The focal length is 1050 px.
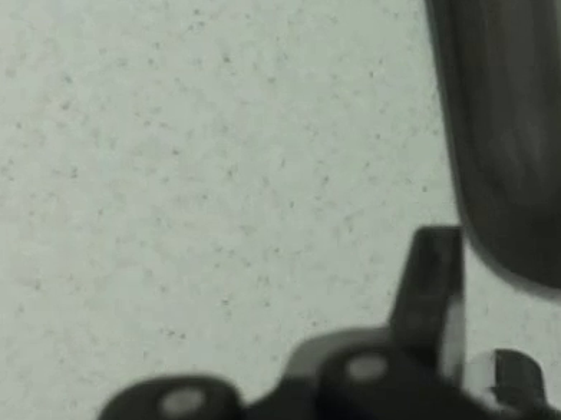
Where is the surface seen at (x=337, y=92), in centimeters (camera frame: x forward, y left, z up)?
(37.2, -2.0, 4.1)

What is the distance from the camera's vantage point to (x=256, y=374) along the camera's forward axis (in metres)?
0.439

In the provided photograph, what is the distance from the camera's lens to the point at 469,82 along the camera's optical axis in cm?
46.6

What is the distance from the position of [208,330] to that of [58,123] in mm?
97

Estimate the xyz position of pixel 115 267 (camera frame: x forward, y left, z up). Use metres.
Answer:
(0.433, 0.060, -0.021)

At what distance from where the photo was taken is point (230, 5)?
0.369 m

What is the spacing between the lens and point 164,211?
415mm

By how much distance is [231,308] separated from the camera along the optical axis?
427 millimetres

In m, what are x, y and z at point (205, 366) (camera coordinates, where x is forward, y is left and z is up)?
(0.444, 0.027, -0.062)

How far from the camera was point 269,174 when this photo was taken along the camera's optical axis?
15.54 inches

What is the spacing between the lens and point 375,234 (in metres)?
0.394

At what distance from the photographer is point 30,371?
18.42 inches

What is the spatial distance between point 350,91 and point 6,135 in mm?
131

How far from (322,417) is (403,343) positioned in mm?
15

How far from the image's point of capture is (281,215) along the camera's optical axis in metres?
0.402

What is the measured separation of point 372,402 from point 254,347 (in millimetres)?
323
